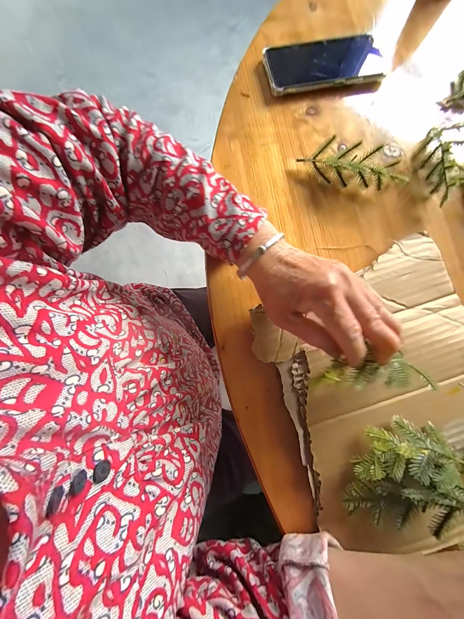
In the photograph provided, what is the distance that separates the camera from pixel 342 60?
12.94 inches

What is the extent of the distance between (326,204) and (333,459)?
295 millimetres

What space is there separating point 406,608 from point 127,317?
0.308 metres

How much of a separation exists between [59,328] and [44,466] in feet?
0.271

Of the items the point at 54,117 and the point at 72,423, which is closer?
the point at 72,423

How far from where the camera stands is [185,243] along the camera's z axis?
1.021 metres

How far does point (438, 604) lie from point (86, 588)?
21.9 centimetres

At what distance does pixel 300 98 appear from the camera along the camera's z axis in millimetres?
319

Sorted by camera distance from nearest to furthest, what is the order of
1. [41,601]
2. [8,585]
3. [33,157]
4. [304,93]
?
[8,585] → [41,601] → [33,157] → [304,93]

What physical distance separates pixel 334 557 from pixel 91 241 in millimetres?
375

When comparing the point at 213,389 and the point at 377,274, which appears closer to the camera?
the point at 377,274

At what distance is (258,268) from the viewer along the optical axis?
0.199 m

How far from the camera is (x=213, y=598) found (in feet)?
0.615

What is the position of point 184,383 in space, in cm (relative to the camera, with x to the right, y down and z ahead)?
(-5.7, 8.9, 27.0)

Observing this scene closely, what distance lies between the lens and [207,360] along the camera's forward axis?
35.8 centimetres

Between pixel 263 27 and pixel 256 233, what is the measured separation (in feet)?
1.301

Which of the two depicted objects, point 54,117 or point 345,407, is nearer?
point 54,117

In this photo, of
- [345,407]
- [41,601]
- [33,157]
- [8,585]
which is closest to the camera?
[8,585]

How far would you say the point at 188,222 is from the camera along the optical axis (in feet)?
0.737

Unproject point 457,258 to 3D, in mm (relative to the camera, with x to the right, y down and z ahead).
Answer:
(283, -65, 282)

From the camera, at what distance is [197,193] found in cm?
20.0

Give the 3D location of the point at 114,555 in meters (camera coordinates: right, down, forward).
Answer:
(-0.072, 0.151, 0.138)

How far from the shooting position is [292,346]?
0.241 meters
